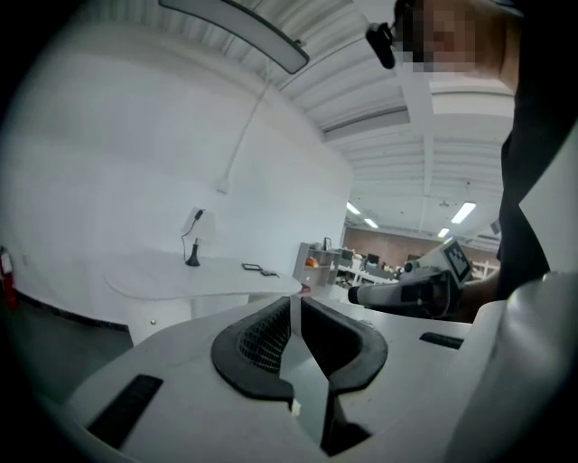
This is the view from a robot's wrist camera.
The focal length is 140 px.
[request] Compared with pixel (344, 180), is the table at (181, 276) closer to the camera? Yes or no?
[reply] Yes
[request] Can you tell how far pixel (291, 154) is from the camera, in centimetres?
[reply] 130.5 centimetres
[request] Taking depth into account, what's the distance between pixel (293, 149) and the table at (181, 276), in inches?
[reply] 56.6 inches
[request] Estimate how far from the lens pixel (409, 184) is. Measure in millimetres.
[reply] 2013 millimetres
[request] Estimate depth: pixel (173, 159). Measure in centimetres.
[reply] 68.6 centimetres
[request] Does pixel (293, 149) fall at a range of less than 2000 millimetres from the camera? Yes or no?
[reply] Yes
